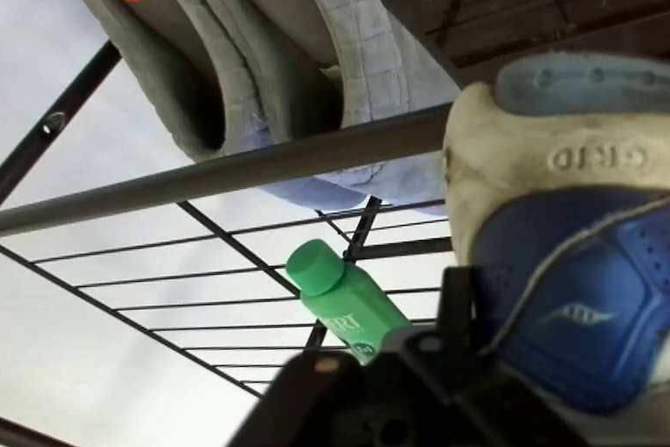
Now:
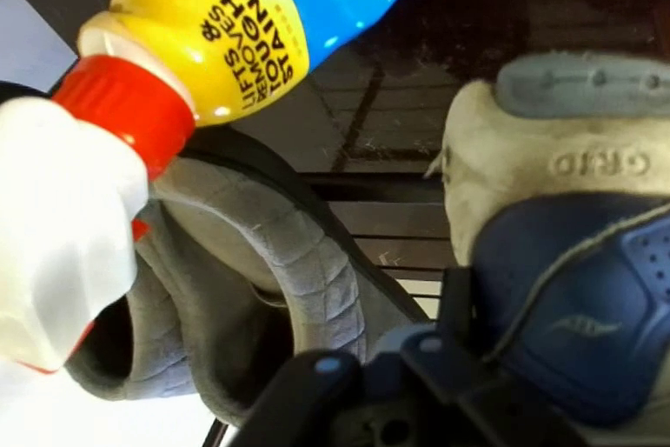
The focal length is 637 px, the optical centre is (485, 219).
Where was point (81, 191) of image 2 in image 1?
out of view
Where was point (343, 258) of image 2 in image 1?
out of view
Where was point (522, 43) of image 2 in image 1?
out of view
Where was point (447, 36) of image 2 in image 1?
out of view
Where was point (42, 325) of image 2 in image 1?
out of view
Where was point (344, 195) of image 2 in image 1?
out of view
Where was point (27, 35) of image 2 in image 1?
hidden
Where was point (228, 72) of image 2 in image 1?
out of view
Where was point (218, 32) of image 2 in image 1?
out of view
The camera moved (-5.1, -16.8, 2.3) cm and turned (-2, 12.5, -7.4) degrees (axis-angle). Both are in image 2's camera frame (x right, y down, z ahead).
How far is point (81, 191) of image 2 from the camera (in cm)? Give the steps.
Match in image 1: out of view, so can't triangulate
Depth by eye ≈ 15.2 cm
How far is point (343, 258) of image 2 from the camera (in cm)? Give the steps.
Match in image 1: out of view, so can't triangulate
Depth by eye ≈ 30.3 cm
